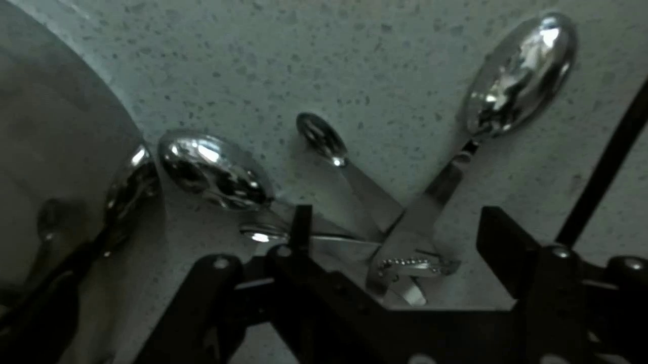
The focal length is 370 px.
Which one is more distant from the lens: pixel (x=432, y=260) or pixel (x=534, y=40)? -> Pixel (x=432, y=260)
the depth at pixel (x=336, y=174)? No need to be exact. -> ~16 cm
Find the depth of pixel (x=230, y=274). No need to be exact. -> ~11 cm
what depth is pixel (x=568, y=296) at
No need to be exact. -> ~9 cm
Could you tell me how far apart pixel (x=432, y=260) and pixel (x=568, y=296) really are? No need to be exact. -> ~9 cm
